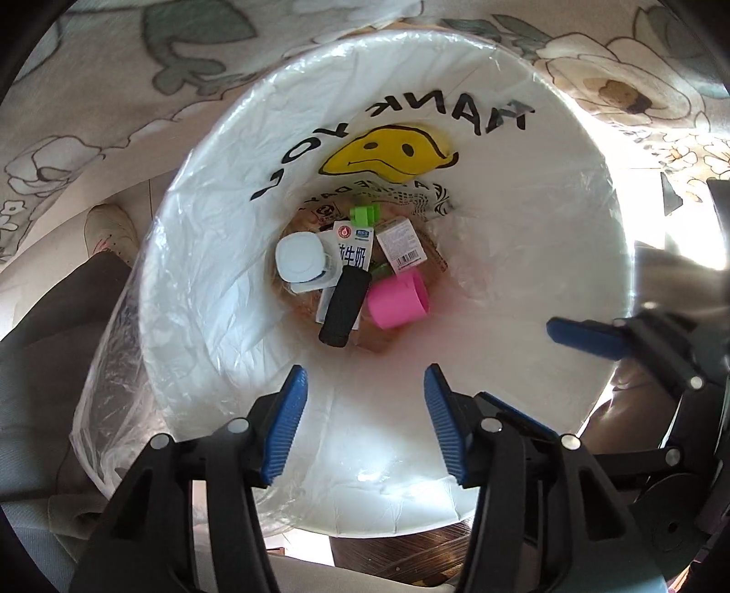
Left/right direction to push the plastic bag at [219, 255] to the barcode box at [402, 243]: right.
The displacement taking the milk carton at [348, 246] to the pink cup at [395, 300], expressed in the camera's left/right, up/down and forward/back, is 5.1cm right, 6.0cm down and 0.0cm forward.
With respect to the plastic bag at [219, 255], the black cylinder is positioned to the right in the frame.
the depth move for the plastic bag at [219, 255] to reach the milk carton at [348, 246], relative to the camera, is farther
